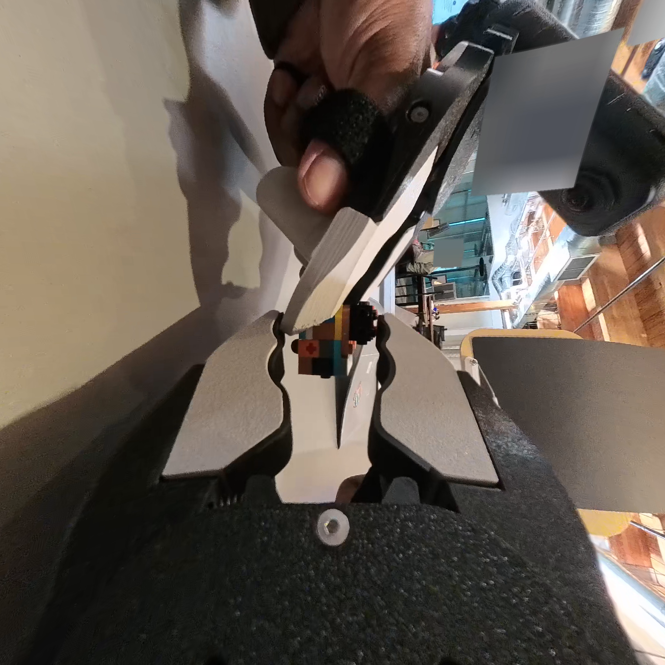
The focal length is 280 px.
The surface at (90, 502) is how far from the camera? approximately 5.6 centimeters
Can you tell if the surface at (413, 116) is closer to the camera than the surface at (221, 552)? no
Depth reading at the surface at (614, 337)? approximately 373.4 centimeters
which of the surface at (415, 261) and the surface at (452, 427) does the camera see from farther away the surface at (415, 261)
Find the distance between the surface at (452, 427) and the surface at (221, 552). approximately 5.8 centimeters
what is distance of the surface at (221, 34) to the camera approximately 15.6 centimeters
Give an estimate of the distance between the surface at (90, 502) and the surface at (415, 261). approximately 416.8 centimeters
